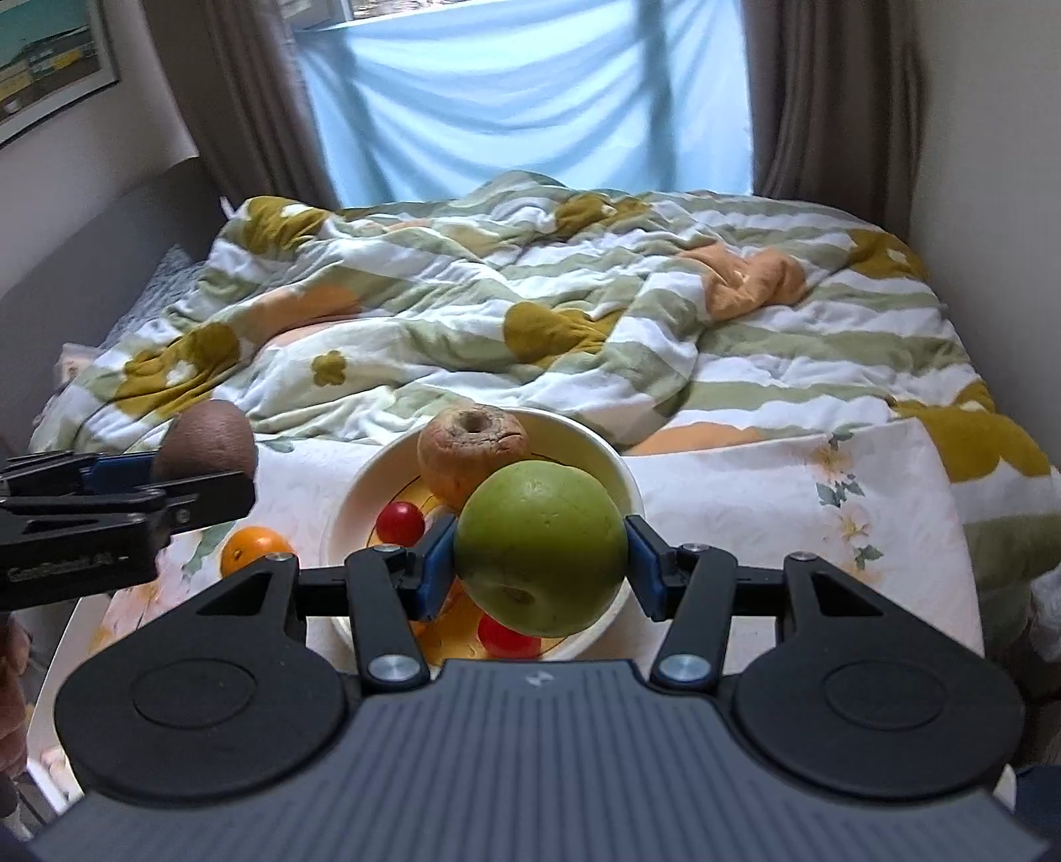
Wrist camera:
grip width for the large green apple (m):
0.043
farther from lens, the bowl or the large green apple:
bowl
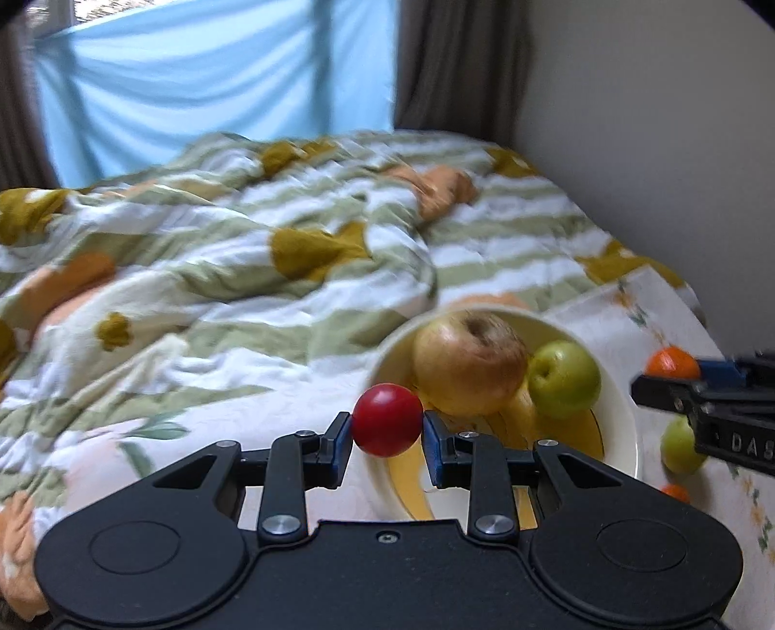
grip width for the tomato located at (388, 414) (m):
0.027
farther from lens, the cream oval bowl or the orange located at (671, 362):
cream oval bowl
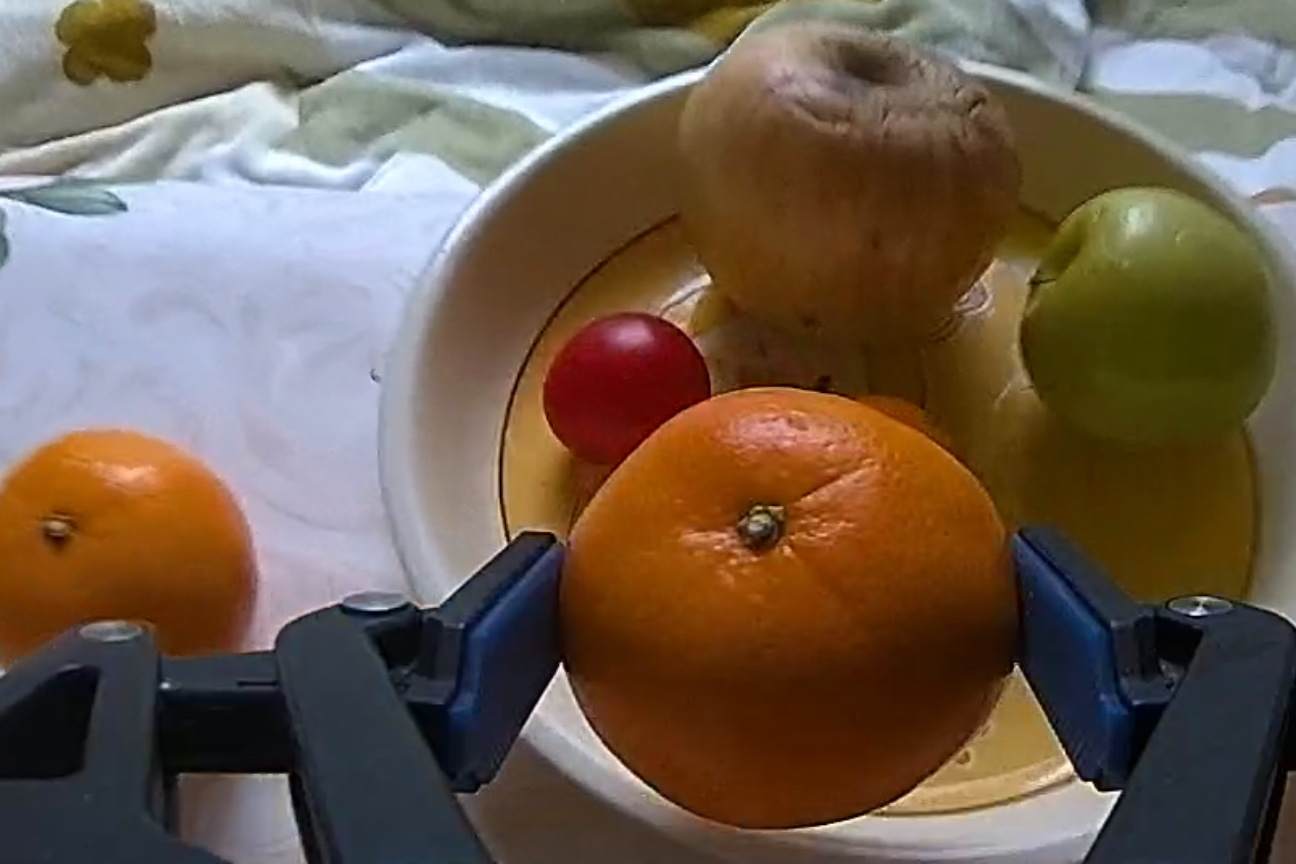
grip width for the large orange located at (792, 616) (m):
0.052
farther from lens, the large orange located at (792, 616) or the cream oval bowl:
cream oval bowl
